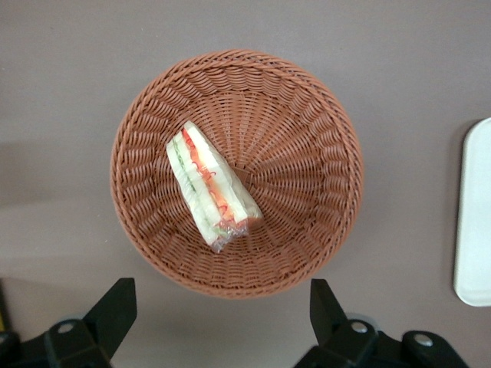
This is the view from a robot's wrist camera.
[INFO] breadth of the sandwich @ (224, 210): 6 centimetres.
